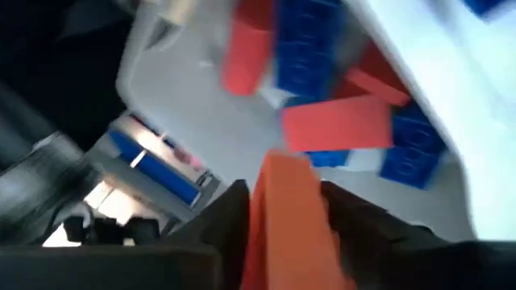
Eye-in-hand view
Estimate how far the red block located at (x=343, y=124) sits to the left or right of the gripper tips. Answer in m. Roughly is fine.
Right by 0.04 m.
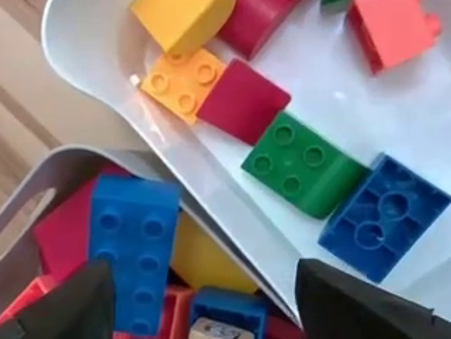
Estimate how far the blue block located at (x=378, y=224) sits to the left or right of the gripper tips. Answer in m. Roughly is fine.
Right by 0.08 m.
